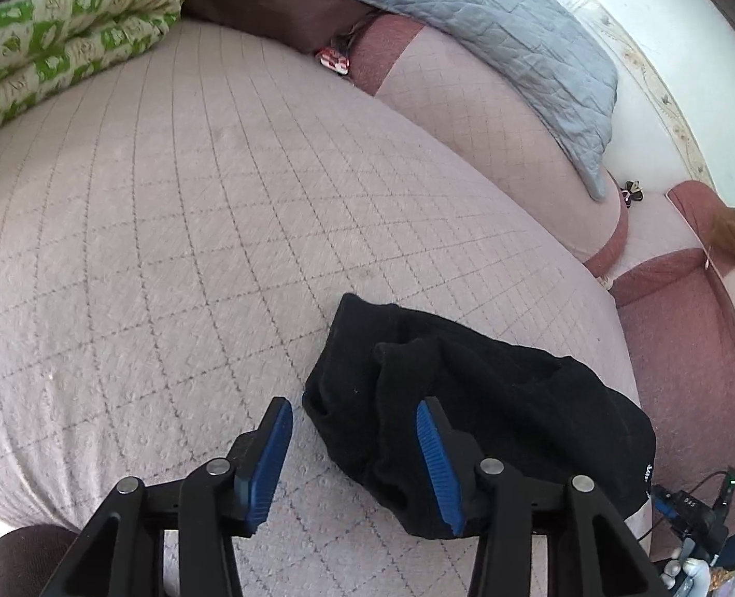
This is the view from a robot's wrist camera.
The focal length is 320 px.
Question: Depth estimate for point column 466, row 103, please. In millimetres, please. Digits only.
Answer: 490

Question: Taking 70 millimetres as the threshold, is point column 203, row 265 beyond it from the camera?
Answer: Yep

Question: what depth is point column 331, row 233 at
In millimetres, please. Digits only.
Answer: 235

